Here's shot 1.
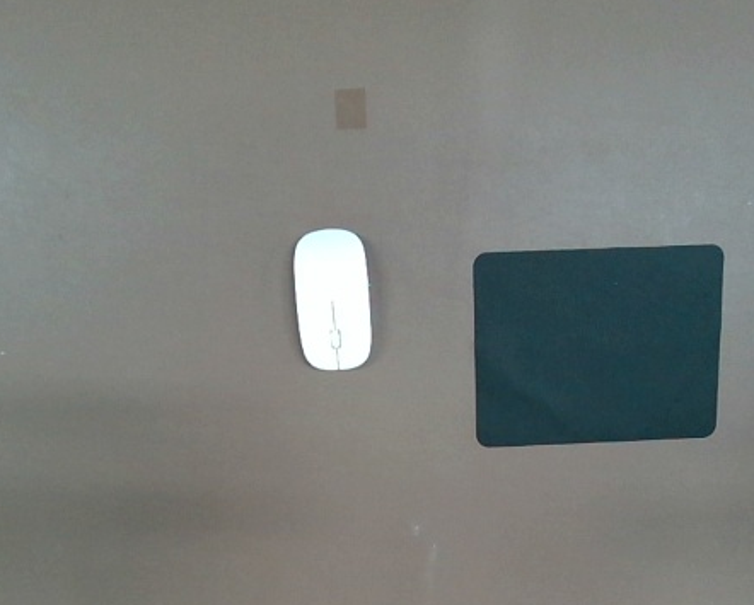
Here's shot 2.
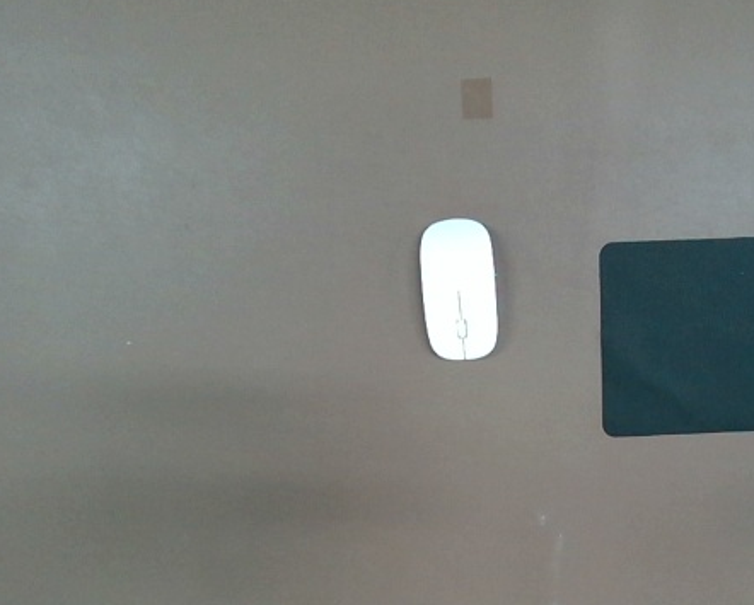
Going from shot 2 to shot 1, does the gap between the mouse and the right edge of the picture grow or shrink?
Grow
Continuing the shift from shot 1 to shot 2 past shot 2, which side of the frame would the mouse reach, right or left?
Right
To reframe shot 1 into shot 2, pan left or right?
Left
